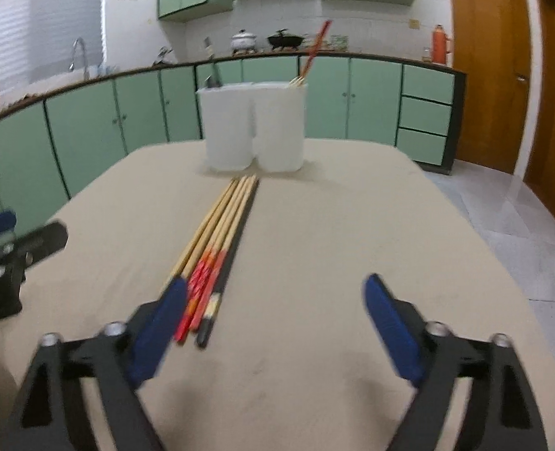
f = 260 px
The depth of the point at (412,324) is 7.1 centimetres.
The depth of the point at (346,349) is 14.0 centimetres.
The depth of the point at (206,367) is 13.2 centimetres.
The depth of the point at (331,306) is 16.9 centimetres.
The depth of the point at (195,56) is 223.6 centimetres.
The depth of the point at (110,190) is 33.3 centimetres.
